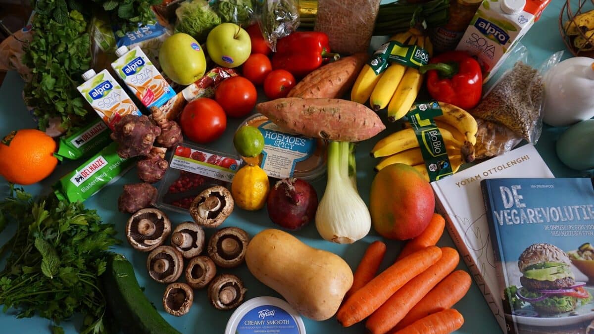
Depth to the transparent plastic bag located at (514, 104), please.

Around 648 millimeters.

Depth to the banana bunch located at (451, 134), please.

Around 649 millimeters.

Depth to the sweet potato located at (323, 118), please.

Around 627 millimeters.

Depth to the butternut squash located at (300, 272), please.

Around 543 millimeters.

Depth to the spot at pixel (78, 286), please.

Around 551 millimeters.

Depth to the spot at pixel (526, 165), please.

Around 646 millimeters.

